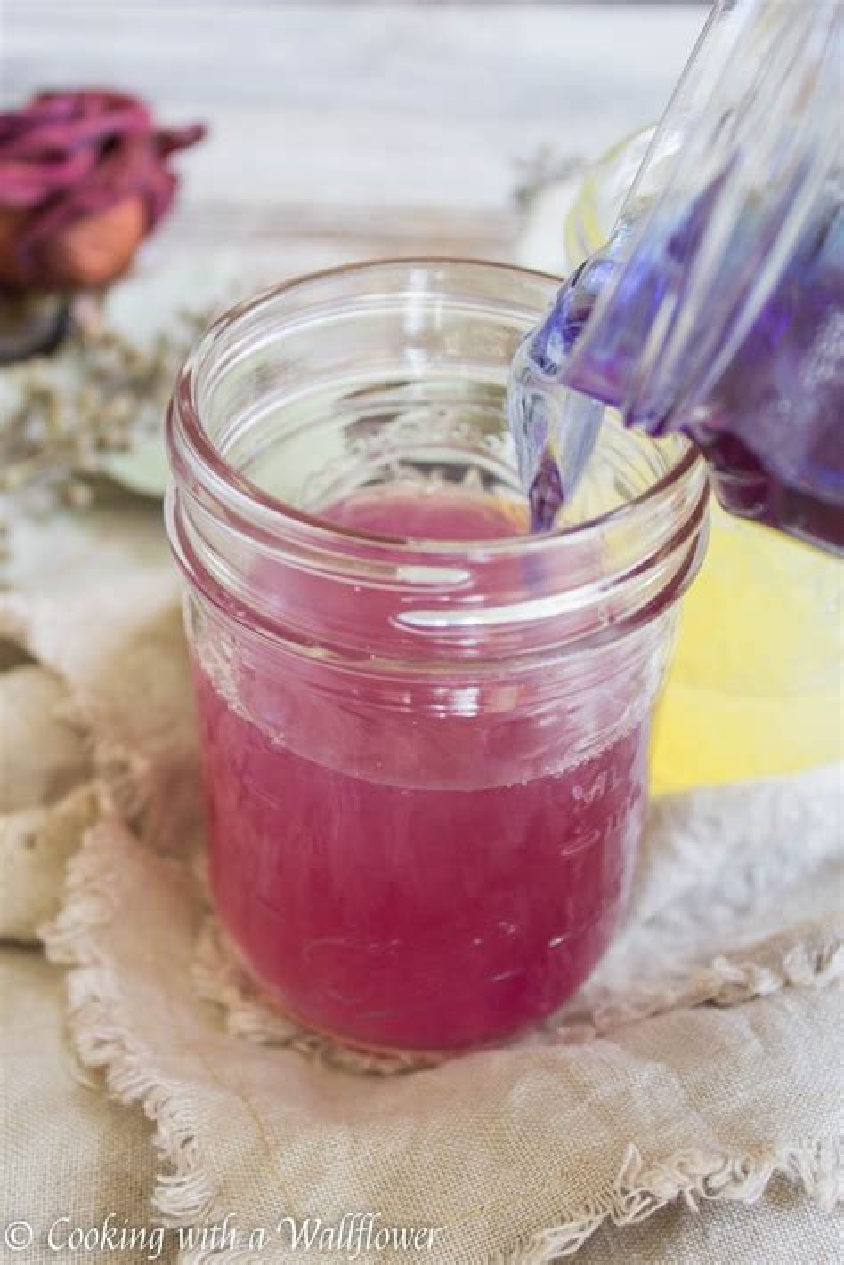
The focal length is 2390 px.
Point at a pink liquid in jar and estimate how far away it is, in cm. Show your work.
Pixel: (415, 844)
Opposite edges: (330, 513), (517, 1025)
Span in the image = √((517 - 330)² + (1025 - 513)²) = 545 px
Real span ≈ 7.7 cm
Distance from the camera = focal length · real span / span in the image = 2390 · 7.7 / 545 = 33.8 cm
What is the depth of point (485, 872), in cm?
33.2
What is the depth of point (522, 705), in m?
0.32
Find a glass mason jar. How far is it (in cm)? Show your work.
Pixel: (413, 655)
Opposite edges: (371, 265), (456, 1045)
Span in the image = √((456 - 371)² + (1045 - 265)²) = 785 px
Real span ≈ 11.0 cm
Distance from the camera = focal length · real span / span in the image = 2390 · 11.0 / 785 = 33.5 cm
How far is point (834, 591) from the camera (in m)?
0.37
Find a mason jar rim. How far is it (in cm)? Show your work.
Pixel: (417, 572)
Opposite edges: (171, 417), (673, 598)
Span in the image = √((673 - 171)² + (598 - 417)²) = 534 px
Real span ≈ 7.0 cm
Distance from the camera = focal length · real span / span in the image = 2390 · 7.0 / 534 = 31.3 cm
